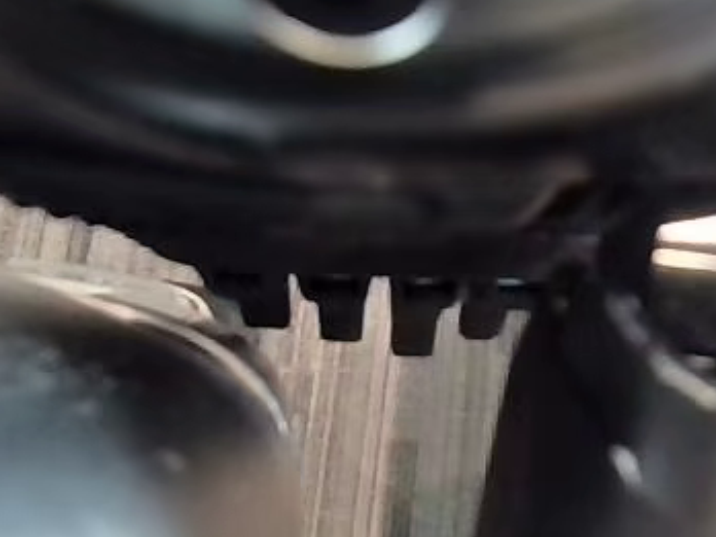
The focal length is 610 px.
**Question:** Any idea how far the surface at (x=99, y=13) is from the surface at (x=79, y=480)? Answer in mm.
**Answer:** 42 millimeters

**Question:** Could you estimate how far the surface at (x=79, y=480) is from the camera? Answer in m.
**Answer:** 0.061 meters

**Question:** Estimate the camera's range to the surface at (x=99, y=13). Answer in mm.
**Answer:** 51 millimeters

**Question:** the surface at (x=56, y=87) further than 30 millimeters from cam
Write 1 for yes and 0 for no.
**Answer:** 1

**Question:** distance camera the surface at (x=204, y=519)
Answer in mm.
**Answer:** 66 millimeters

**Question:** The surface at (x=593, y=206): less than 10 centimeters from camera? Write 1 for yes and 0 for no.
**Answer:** 1

